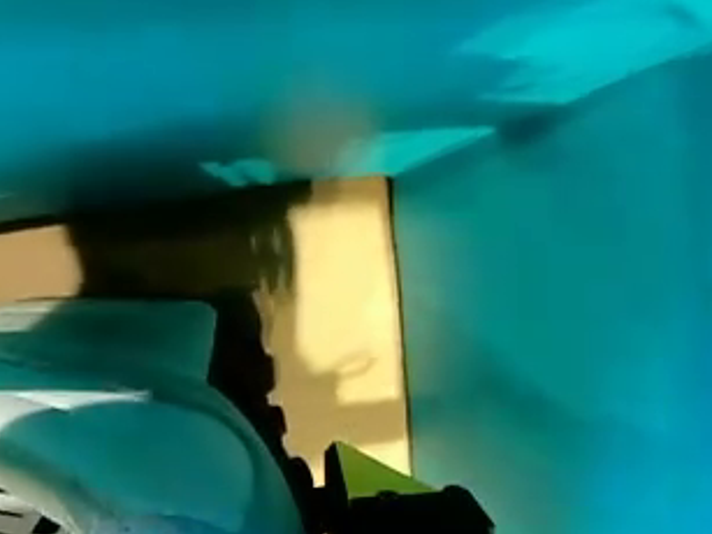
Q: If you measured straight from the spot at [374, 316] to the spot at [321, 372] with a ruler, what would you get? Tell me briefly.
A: 25 millimetres or so.
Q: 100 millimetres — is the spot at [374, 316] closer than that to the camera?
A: nope
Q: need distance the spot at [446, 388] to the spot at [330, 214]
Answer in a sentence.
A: It's about 64 millimetres.
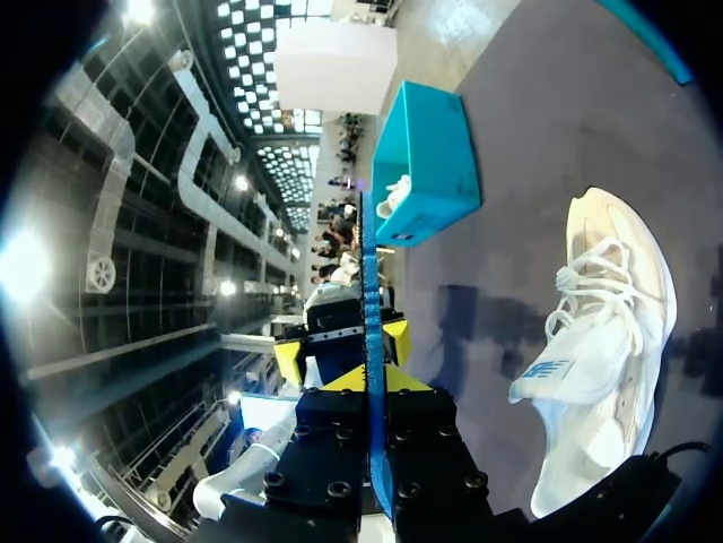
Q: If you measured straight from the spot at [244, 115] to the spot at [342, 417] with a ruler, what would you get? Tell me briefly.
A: 8265 millimetres or so.
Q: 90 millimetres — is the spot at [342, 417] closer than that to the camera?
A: yep
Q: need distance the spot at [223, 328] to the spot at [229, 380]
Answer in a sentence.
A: It's about 1731 millimetres.
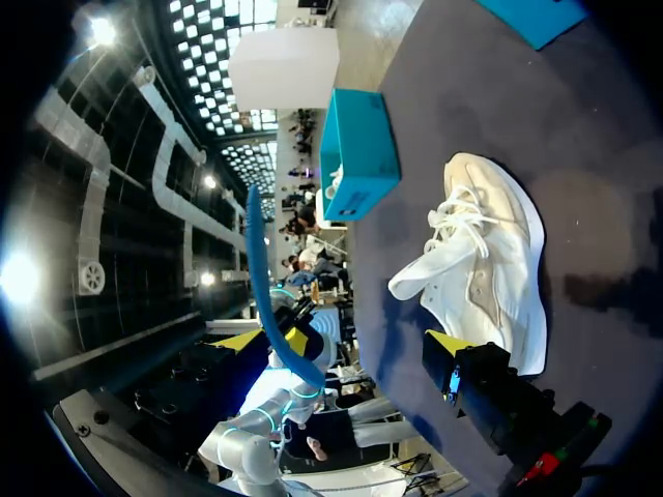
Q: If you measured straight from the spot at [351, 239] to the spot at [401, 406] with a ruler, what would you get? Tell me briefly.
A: 694 millimetres or so.
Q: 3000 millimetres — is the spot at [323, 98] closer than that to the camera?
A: nope
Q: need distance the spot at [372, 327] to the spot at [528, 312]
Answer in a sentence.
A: It's about 662 millimetres.
